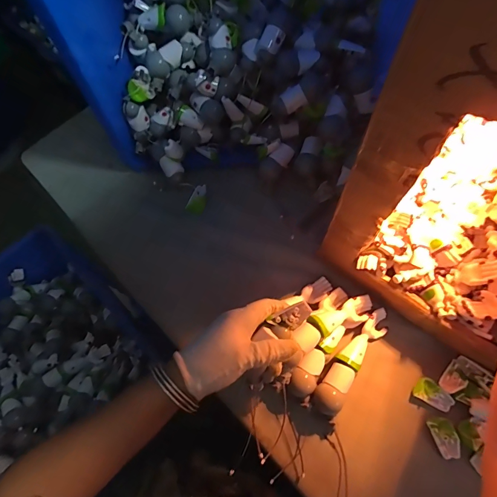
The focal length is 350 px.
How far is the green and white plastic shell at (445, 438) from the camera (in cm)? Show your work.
Edge pixels: (436, 417), (455, 459)
Real span ≈ 5.5 cm
Apparent span = √((455 - 436)² + (459 - 417)²) = 46 px
Depth = focal length · real span / apparent span = 350 · 5.5 / 46 = 41.8 cm
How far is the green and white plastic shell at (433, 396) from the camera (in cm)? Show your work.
Edge pixels: (415, 384), (454, 404)
Real span ≈ 5.4 cm
Apparent span = √((454 - 415)² + (404 - 384)²) = 44 px
Depth = focal length · real span / apparent span = 350 · 5.4 / 44 = 43.0 cm
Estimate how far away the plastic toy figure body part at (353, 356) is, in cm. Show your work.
Edge pixels: (382, 308), (320, 413)
Real span ≈ 15.6 cm
Apparent span = √((382 - 320)² + (413 - 308)²) = 122 px
Depth = focal length · real span / apparent span = 350 · 15.6 / 122 = 44.8 cm
